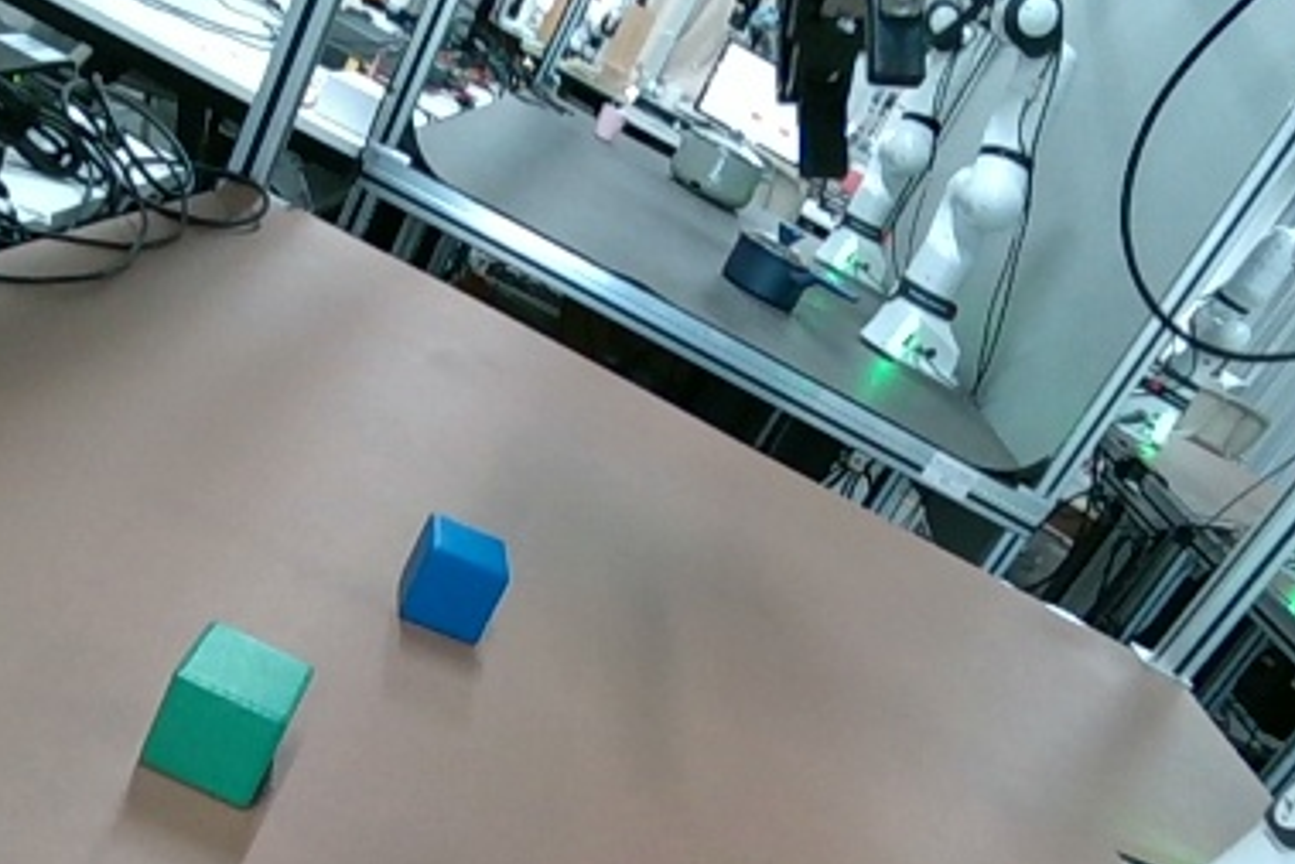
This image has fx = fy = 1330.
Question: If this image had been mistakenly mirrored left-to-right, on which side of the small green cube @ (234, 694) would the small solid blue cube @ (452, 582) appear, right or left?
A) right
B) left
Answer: B) left

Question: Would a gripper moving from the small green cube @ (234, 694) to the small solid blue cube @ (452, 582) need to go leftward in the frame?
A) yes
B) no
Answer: B) no

